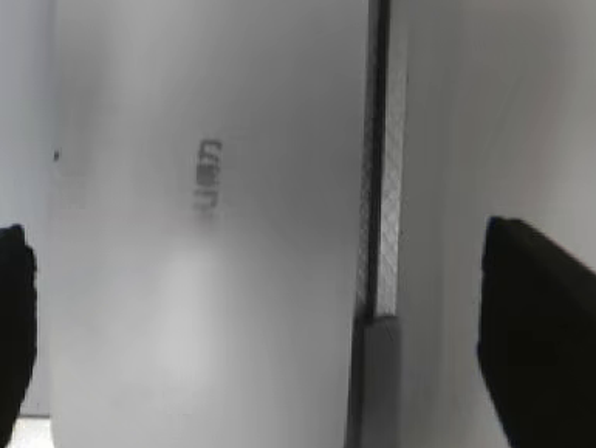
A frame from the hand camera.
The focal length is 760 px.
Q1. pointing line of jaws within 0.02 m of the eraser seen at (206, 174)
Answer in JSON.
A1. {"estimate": true}

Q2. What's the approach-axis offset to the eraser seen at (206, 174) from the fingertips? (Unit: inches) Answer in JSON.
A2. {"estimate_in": 1.3}

